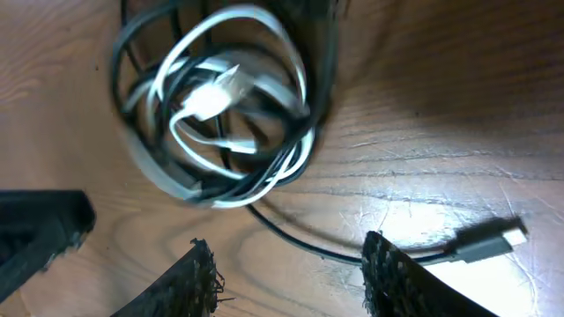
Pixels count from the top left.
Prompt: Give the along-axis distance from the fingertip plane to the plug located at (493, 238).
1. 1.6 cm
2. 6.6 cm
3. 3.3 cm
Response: 3.

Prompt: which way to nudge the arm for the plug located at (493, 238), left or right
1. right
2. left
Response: 1.

